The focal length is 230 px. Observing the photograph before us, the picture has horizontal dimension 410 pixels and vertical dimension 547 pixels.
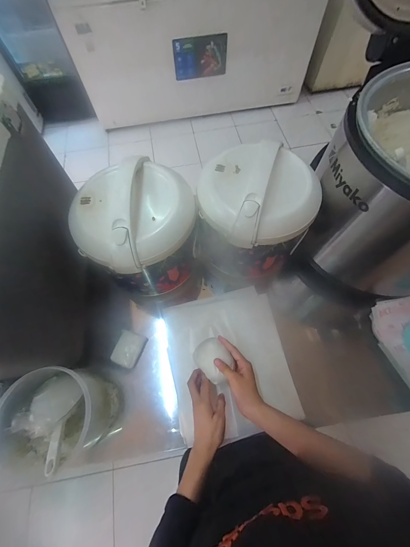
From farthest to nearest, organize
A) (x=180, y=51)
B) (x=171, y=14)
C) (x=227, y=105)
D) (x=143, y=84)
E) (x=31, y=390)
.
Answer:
(x=227, y=105)
(x=143, y=84)
(x=180, y=51)
(x=171, y=14)
(x=31, y=390)

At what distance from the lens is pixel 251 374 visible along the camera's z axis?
425 mm

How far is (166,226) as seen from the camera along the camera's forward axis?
1.367 ft

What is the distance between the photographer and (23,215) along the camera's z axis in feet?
1.358

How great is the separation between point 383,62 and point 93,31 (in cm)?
203.0

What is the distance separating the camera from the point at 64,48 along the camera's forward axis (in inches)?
69.69

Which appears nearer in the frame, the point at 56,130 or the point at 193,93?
the point at 193,93

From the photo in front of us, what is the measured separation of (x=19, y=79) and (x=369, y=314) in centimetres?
287.5

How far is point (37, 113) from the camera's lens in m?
2.017

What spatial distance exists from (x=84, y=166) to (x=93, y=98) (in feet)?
1.857

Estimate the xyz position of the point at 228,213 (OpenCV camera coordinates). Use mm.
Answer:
(45, -115, 435)

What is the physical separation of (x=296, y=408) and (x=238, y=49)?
2354 millimetres

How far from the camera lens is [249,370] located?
429 mm

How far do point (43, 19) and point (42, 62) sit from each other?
0.855ft

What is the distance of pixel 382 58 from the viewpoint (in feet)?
1.441

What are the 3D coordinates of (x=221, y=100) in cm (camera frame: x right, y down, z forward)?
(14.2, -153.8, 200.7)

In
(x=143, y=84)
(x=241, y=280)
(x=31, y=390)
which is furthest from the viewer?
(x=143, y=84)

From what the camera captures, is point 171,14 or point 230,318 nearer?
point 230,318

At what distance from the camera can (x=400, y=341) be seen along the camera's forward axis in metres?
0.532

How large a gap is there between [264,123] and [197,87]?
68.3 cm

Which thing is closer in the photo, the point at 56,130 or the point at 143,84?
the point at 143,84

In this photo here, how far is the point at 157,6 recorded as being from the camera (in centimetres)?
145.2

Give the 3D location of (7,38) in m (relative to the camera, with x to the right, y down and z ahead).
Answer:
(-1.462, -1.734, 1.631)
